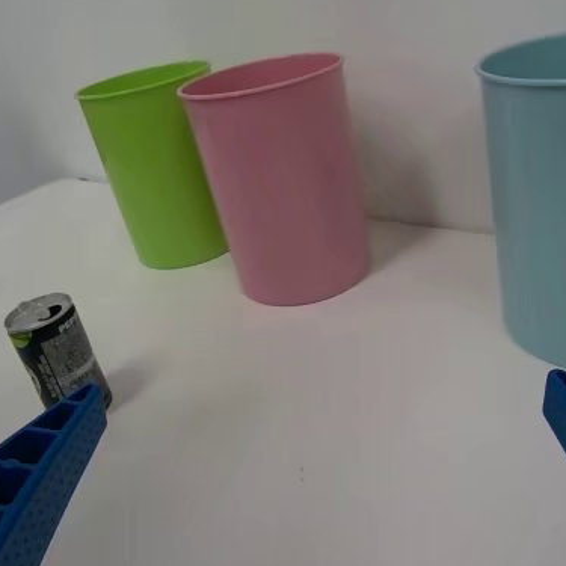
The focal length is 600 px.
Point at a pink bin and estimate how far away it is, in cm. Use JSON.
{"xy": [278, 156], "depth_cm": 53.7}
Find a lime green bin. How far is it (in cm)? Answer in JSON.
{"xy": [142, 136], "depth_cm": 66.3}
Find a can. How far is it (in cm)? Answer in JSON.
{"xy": [52, 340], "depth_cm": 45.5}
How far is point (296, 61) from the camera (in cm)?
63.8
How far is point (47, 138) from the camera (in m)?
1.16
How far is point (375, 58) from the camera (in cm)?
65.5
